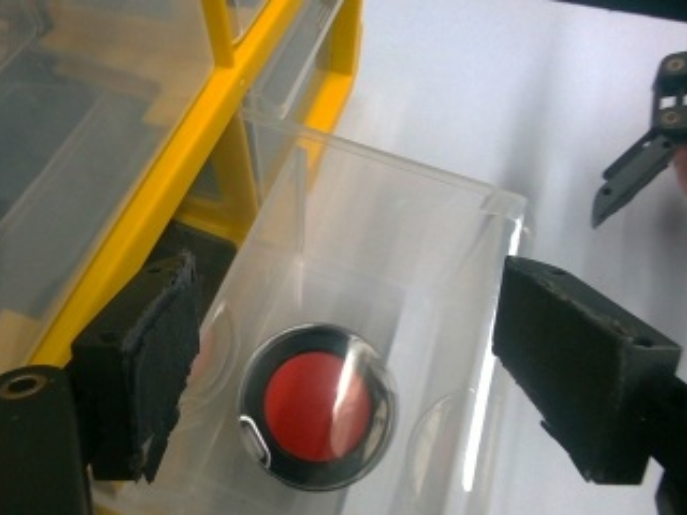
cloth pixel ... no cloth in view
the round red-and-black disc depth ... 0.18 m
